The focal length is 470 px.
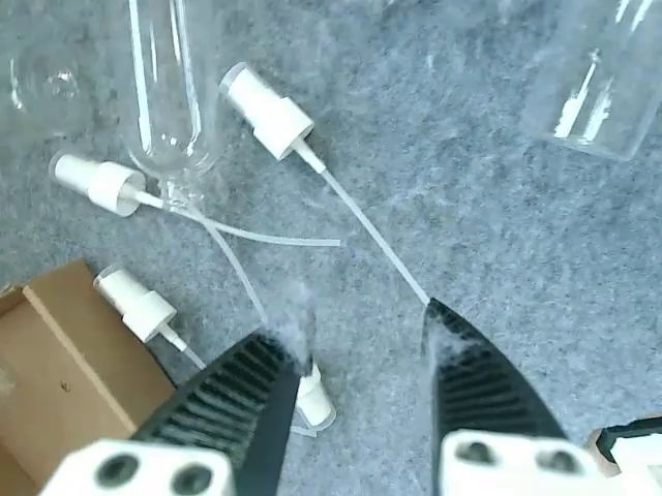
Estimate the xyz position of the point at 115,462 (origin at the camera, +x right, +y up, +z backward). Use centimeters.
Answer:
(-3.4, -3.5, -7.5)

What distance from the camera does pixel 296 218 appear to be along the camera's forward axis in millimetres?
229

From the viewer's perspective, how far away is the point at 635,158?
0.634 ft

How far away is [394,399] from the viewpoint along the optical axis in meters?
0.250

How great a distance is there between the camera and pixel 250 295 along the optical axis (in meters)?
0.247

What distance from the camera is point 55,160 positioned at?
24.4 centimetres

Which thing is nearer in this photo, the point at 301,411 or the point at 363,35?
the point at 363,35

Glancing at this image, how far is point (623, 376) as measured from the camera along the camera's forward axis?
22.3cm

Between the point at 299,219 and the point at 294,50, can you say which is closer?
the point at 294,50

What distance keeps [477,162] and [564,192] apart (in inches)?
1.54

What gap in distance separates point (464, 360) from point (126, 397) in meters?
0.198

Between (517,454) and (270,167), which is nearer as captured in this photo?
(517,454)

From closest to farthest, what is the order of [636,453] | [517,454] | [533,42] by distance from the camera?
[517,454], [533,42], [636,453]

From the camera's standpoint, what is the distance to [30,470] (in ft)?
1.032

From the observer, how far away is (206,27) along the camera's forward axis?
209 millimetres

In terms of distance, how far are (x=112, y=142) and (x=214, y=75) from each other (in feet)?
0.212

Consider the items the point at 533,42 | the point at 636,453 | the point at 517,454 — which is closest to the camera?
the point at 517,454

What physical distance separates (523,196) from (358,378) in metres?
0.125

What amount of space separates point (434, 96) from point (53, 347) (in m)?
0.257

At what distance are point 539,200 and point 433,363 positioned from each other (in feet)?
0.432

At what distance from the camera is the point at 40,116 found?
0.237 meters

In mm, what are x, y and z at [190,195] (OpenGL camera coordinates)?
(-70, 25, -235)

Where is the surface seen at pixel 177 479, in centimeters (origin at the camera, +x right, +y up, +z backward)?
(-2.3, -3.6, -7.2)
